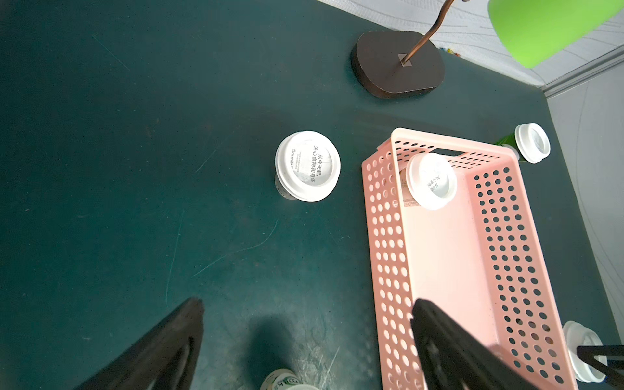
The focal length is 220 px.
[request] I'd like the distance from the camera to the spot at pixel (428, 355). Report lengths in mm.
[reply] About 87 millimetres.
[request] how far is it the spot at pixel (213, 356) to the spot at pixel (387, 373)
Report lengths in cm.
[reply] 20.4 centimetres or so.
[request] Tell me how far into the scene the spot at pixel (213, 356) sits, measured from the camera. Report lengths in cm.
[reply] That's 22.5 centimetres.
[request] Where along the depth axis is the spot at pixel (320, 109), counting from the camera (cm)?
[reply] It's 34.0 centimetres away.
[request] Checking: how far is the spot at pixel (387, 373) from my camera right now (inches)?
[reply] It's roughly 10.5 inches from the lens.
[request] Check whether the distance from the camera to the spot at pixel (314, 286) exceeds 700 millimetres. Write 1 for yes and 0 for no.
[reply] 0
